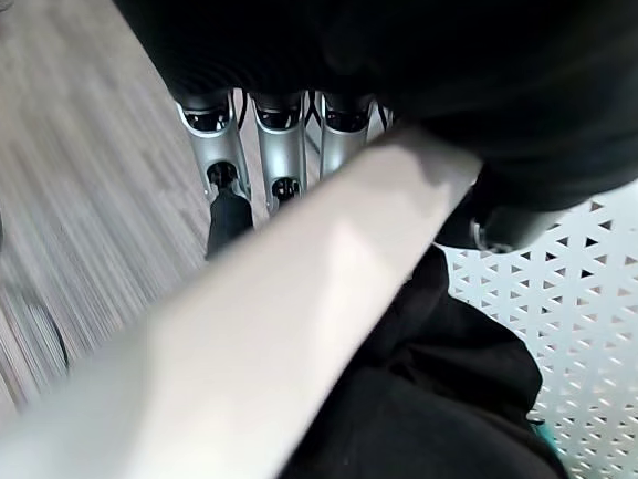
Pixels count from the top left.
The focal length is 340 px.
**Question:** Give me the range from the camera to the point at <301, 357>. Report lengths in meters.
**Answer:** Approx. 0.06m

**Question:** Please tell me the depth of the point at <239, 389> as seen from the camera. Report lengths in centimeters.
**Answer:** Approx. 6cm

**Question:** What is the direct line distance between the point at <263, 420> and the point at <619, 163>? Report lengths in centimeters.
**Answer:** Approx. 9cm

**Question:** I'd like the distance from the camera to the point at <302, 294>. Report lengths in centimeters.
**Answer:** Approx. 7cm

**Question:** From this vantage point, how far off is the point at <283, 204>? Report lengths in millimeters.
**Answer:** Approx. 134mm

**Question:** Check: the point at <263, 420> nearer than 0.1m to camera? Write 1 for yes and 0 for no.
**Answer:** 1

